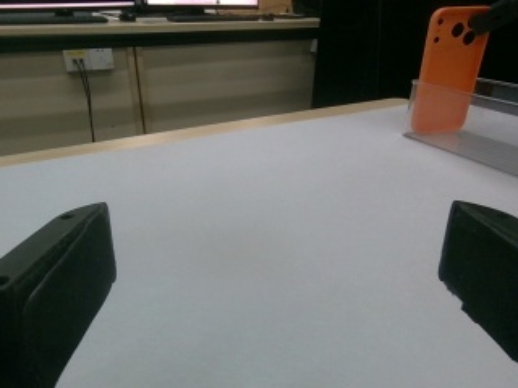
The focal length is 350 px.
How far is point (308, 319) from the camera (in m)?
0.200
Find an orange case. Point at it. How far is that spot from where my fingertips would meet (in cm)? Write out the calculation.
Where the fingertips would meet: pixel (273, 214), depth ≈ 11.2 cm
Orange case: pixel (454, 46), depth ≈ 42.5 cm
Forward = object depth - fingertip depth = 42.5 - 11.2 = 31.3 cm
Right of the fingertips ≈ 25.1 cm
Down from the fingertips ≈ -18.7 cm
Straight-line distance = √(forward² + right² + down²) = √(31.3² + 25.1² + (-18.7)²) = 44.3 cm
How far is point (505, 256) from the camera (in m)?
0.073
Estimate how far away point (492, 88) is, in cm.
42.0
